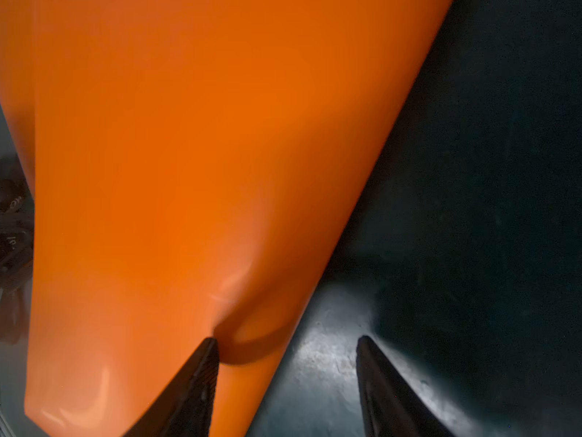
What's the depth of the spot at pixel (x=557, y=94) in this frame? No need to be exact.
8 centimeters from the camera.
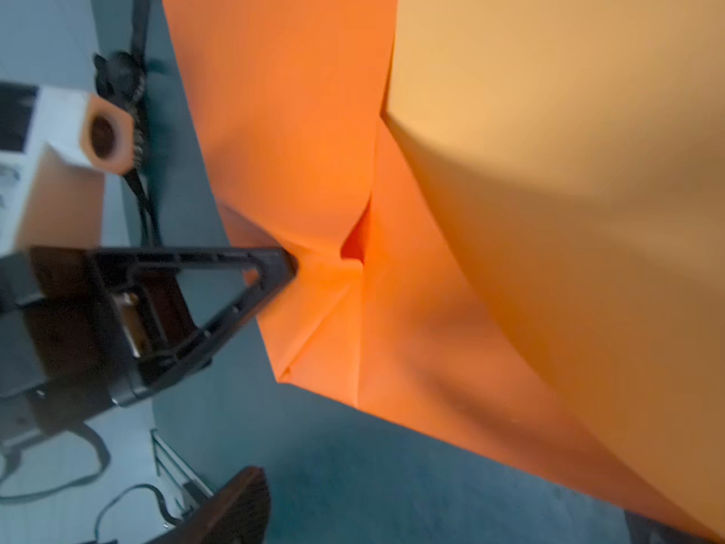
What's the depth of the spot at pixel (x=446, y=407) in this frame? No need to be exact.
13 centimeters from the camera.
